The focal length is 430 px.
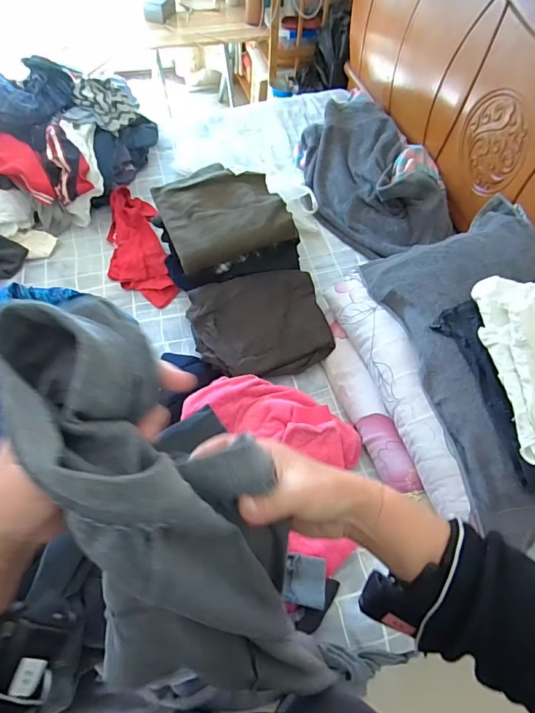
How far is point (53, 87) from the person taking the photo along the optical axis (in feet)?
3.705

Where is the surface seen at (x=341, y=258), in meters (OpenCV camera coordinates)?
(0.214, -0.283, 1.257)

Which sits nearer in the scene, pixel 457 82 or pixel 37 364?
pixel 37 364

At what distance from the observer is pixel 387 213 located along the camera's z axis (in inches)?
48.96

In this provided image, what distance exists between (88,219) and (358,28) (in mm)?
1115

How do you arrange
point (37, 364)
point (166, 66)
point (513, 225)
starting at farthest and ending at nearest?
1. point (166, 66)
2. point (513, 225)
3. point (37, 364)

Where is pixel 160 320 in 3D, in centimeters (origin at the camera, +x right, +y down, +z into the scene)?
(-27.0, -9.0, 109.4)

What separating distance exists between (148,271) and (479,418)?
33.47 inches

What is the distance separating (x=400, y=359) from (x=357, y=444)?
0.201 m

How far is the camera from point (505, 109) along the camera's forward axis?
1.007 meters

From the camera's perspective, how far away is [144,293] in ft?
3.698

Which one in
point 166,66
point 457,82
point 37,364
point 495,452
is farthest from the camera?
point 166,66

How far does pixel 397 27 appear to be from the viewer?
4.211 ft

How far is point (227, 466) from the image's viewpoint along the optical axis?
27.2 cm

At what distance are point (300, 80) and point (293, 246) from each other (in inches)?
43.60

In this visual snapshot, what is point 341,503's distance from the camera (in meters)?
0.304

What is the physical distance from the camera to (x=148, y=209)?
1.248m

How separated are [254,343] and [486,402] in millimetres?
498

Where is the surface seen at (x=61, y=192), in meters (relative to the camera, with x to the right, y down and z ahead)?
(-0.537, -0.428, 1.131)

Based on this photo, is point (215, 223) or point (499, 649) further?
point (215, 223)

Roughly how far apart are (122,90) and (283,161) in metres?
0.508

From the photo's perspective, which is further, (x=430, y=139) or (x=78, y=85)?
(x=430, y=139)

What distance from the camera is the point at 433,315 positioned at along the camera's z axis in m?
0.838
